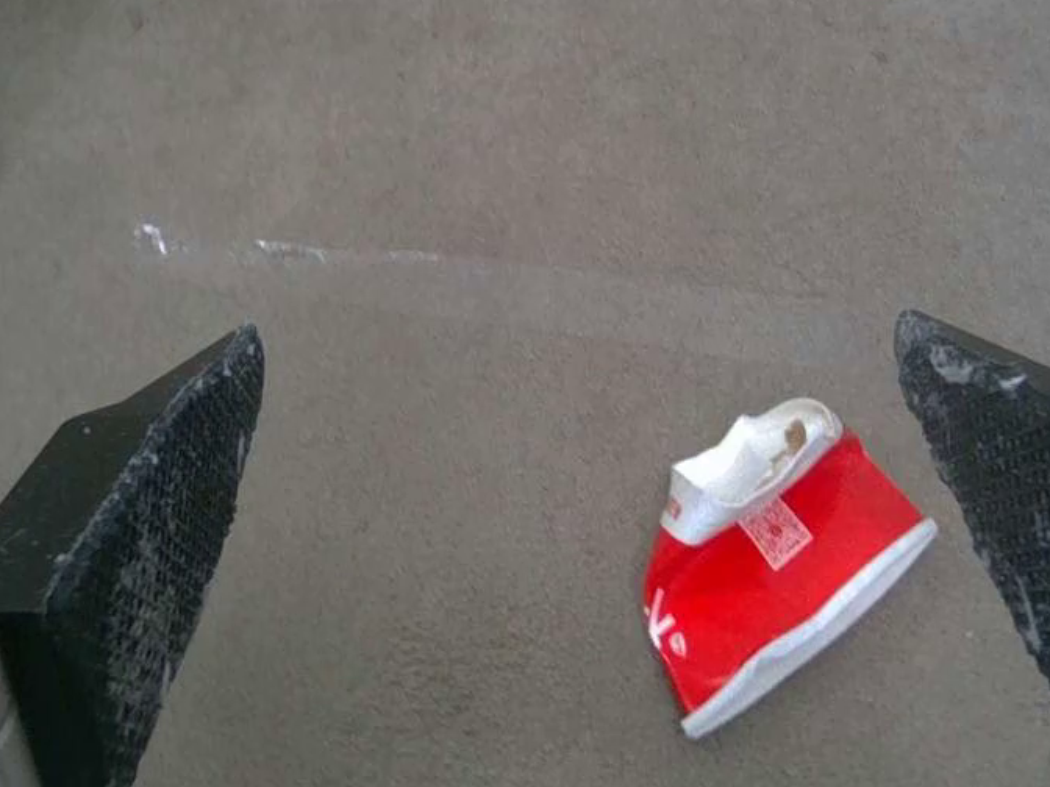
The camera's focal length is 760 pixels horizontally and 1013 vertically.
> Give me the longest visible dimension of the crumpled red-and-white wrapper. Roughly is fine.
146 mm
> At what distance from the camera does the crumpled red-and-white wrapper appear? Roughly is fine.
389 mm
